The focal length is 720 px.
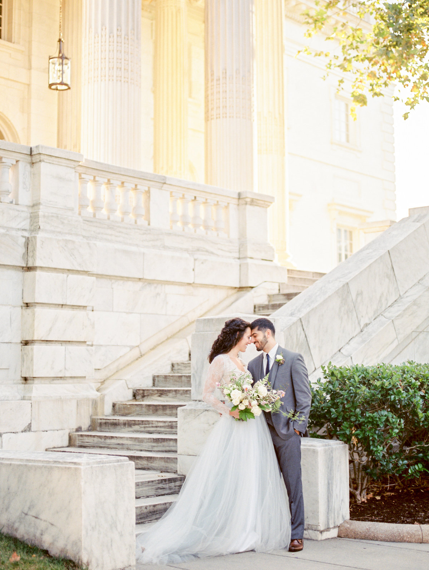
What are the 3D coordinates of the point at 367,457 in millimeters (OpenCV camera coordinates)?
(1565, 1756, 7316)

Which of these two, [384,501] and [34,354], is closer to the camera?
[384,501]

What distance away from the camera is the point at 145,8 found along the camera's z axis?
20.1 m

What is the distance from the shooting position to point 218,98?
577 inches

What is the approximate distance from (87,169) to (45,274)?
1.97 m

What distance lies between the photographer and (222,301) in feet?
40.3

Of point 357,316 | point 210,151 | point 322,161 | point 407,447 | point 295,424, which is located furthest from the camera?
point 322,161

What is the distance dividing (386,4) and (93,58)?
5.46m

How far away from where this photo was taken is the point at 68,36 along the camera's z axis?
1698 cm

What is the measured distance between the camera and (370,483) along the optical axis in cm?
779

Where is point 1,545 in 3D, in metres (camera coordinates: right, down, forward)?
(-1.59, 1.94, 5.34)

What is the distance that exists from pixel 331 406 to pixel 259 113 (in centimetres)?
1333

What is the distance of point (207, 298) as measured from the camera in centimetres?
1205

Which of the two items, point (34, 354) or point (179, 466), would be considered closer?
point (179, 466)

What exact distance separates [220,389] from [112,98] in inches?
305

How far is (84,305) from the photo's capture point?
9961 millimetres

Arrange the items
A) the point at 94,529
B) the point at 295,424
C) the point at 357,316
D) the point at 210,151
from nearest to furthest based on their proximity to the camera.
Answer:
the point at 94,529 < the point at 295,424 < the point at 357,316 < the point at 210,151

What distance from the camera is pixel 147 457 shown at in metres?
8.12

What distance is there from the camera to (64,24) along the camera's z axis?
56.5 ft

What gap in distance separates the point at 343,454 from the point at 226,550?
1.57 metres

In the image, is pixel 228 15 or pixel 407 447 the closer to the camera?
pixel 407 447

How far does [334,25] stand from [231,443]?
22616 mm

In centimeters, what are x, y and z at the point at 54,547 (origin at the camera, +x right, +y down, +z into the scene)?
(-117, 191, 521)
